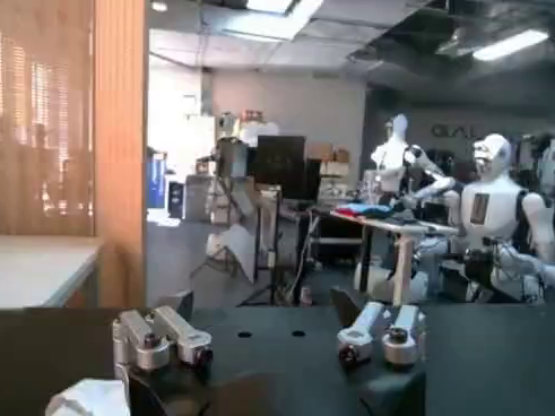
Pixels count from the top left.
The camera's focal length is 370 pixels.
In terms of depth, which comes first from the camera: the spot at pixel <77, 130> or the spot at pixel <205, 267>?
The spot at pixel <77, 130>.

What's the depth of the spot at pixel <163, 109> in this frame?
6.77 metres.

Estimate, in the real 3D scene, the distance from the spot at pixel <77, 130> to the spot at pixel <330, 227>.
3.52 metres.

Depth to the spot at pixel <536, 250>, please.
1.93 metres.

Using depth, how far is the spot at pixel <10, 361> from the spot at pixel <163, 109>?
6.90 metres.

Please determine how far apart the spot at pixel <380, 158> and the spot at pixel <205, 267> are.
1.97 metres.

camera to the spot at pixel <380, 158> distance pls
3.28 metres.

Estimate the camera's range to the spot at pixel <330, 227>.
4.42 metres.

